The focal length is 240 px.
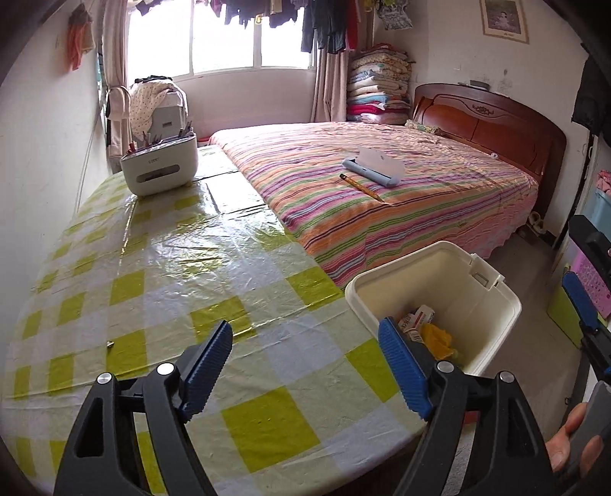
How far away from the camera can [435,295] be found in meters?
0.34

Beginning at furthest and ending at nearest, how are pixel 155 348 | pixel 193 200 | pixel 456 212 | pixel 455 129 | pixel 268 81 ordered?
pixel 268 81
pixel 455 129
pixel 456 212
pixel 193 200
pixel 155 348

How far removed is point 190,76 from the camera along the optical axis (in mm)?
1723

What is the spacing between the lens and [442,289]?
13.29 inches

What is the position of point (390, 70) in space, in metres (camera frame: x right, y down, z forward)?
(0.949, -2.103, 1.858)

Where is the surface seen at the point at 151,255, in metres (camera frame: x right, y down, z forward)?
(-0.232, -0.006, 0.300)

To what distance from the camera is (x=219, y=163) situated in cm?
66.8

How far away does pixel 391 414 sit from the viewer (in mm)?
144

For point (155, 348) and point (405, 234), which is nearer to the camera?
point (155, 348)

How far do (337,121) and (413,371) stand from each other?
2.98 metres

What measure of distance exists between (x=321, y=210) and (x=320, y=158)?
1.050 ft

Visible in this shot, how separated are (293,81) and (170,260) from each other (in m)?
2.93

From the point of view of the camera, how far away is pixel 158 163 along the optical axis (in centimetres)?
43.1

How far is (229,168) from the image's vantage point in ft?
2.01

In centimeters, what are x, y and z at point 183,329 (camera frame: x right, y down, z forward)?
(-12.2, 7.1, 20.5)

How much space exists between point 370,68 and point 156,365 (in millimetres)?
3002

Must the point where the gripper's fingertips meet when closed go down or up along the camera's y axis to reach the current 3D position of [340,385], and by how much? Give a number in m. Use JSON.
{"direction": "down", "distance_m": 0.066}

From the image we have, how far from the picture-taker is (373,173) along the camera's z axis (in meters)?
0.49

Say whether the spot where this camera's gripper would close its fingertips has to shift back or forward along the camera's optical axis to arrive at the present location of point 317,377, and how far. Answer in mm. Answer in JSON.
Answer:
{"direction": "forward", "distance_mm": 44}

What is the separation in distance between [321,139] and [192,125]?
2.01 meters

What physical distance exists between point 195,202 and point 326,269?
0.30 meters

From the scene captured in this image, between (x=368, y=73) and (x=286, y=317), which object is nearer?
(x=286, y=317)

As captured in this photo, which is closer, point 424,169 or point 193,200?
point 193,200

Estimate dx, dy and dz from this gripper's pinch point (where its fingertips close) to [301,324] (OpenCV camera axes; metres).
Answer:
(-0.003, 0.027, 0.087)

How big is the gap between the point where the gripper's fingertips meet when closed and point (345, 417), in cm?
9.1

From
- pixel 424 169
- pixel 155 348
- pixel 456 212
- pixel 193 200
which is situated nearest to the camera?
pixel 155 348

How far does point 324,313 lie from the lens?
0.23m
